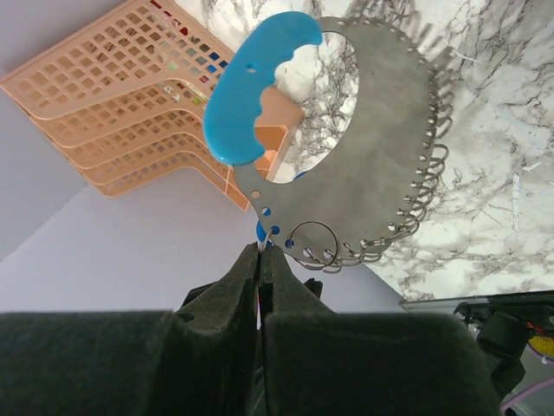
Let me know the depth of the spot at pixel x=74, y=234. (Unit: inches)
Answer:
29.4 inches
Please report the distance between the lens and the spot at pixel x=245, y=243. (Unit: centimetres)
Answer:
80.4 centimetres
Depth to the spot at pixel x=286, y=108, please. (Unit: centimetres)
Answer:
51.8 centimetres
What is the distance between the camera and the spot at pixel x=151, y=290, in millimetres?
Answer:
740 millimetres
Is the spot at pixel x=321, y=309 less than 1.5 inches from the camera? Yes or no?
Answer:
no
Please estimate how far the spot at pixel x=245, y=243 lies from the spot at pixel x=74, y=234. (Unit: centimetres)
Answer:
37.7 centimetres
